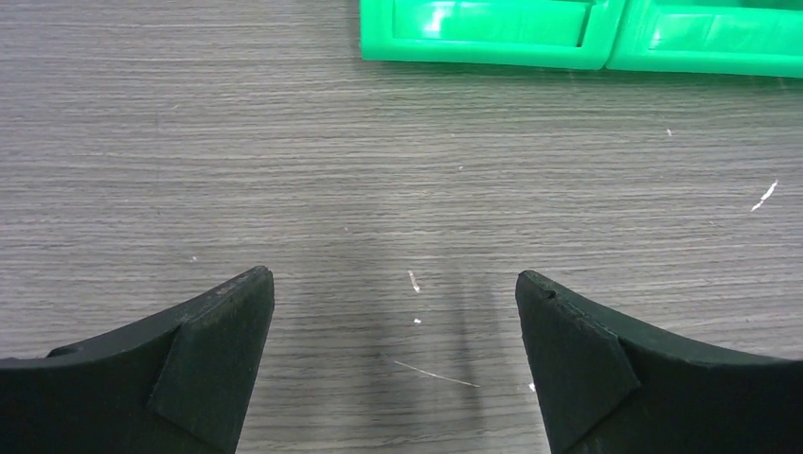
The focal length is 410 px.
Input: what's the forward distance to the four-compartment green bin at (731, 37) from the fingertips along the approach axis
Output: Still 0.110 m.
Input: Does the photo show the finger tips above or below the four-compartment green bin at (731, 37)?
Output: The finger tips appear below the four-compartment green bin at (731, 37) in the photo.
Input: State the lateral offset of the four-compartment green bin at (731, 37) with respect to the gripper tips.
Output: Maybe 0.159 m to the right.
